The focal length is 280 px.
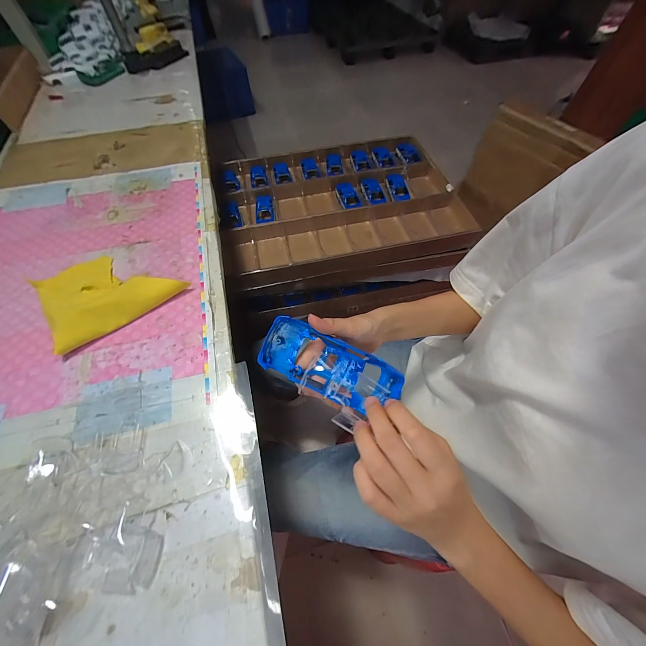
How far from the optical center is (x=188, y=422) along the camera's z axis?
324 mm

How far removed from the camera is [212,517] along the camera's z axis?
10.92 inches

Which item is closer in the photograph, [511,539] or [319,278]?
[511,539]

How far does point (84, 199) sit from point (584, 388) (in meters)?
0.764

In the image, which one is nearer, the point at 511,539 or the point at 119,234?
the point at 511,539

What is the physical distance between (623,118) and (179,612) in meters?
2.529

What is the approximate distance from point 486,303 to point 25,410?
0.596 m

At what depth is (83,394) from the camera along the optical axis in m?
0.339

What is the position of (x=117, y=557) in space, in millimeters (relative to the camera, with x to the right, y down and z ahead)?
(-192, 219, 260)

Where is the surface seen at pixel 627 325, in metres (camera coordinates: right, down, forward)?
(0.202, 0.001, 0.185)

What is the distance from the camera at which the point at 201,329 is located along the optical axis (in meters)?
0.386

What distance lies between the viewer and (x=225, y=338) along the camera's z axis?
0.380 meters

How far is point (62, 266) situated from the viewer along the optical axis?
1.459ft

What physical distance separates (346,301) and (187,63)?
0.843m

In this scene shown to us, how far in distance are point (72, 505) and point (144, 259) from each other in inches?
13.09

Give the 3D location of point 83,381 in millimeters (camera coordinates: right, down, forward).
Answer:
(-298, 73, 347)

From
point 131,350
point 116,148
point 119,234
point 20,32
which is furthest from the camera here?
point 20,32

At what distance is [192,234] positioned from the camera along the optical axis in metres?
0.479

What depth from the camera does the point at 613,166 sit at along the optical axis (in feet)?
0.664

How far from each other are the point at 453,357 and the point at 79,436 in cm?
51.4

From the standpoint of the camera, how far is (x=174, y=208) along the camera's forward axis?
50.7cm

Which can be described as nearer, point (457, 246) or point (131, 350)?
point (131, 350)

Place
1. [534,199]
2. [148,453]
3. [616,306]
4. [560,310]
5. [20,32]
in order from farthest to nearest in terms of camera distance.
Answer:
[20,32]
[148,453]
[534,199]
[560,310]
[616,306]
